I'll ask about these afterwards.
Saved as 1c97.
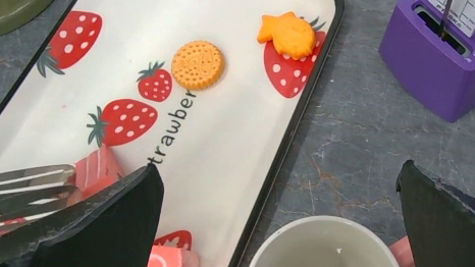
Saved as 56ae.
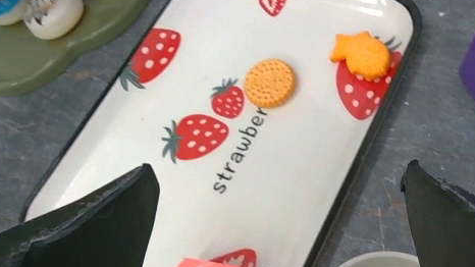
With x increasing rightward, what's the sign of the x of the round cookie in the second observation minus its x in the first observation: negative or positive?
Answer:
positive
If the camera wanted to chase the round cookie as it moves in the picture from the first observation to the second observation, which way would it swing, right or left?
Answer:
right
